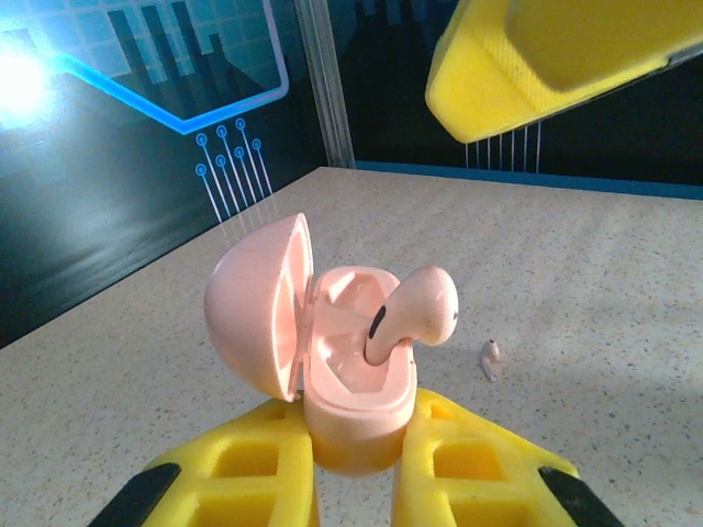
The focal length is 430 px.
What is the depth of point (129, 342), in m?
0.436
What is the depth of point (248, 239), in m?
0.084
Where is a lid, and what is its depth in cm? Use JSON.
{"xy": [257, 291], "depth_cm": 7.0}
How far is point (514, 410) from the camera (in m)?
0.288
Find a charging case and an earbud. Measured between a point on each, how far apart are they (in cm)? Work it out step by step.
Charging case: at (277, 324), depth ~ 6.8 cm
Earbud: at (421, 310), depth ~ 7.9 cm
Gap across the image ~ 2.5 cm
Depth gap = 7.9 - 6.8 = 1.1 cm
Total distance = sqrt(gap across the image**2 + depth gap**2) = sqrt(2.5**2 + 1.1**2) = 2.7 cm
